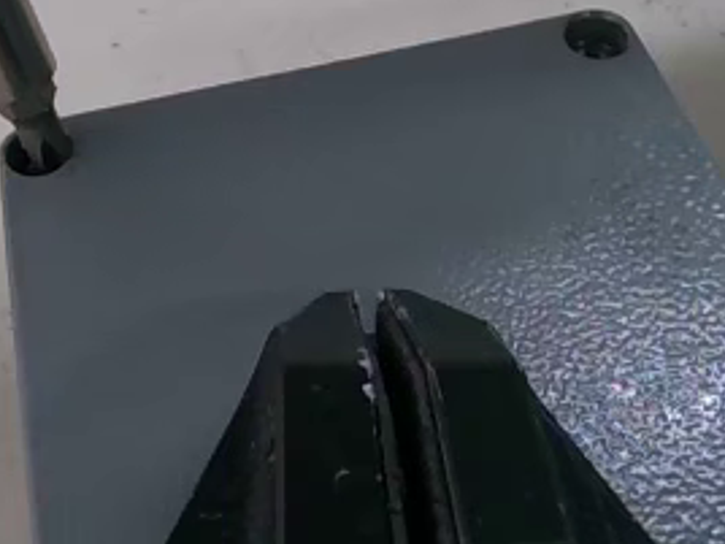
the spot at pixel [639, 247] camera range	11.5 centimetres.
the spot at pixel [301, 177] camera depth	12.1 centimetres.
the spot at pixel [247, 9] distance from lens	22.1 centimetres.
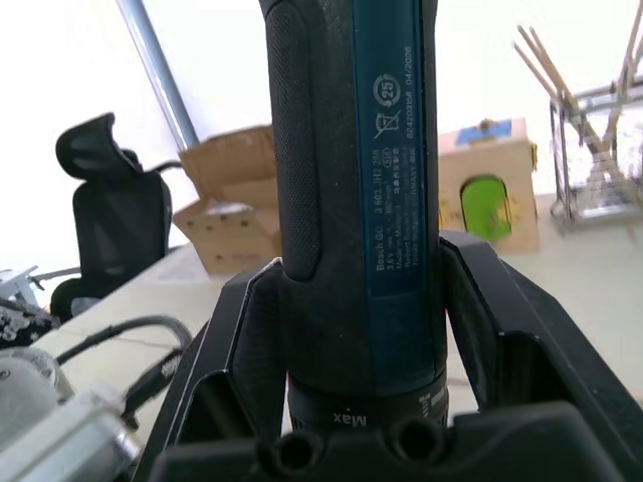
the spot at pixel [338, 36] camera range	6.8 centimetres.
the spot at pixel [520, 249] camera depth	43.9 centimetres.
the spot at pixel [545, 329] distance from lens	6.0 centimetres.
